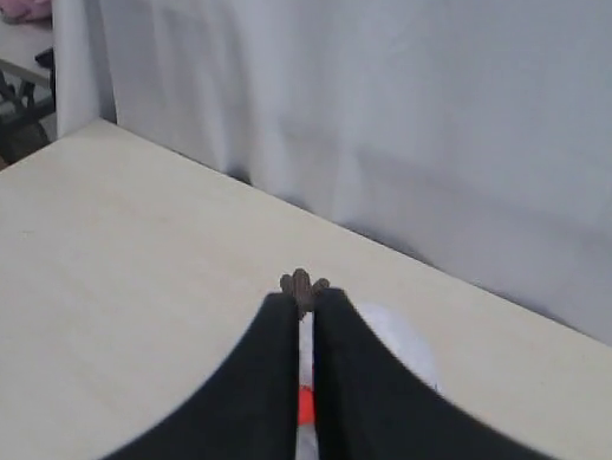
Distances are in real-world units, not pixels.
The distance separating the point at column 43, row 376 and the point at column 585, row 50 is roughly 564mm.
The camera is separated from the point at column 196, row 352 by 587mm.
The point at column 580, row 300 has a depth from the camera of 625mm.
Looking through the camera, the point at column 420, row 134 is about 612mm away.
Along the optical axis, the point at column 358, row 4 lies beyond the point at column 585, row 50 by 77mm.
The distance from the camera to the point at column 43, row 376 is 556mm.
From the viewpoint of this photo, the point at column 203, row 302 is 636mm away.
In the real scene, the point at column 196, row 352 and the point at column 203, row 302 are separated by 66mm, point to point.
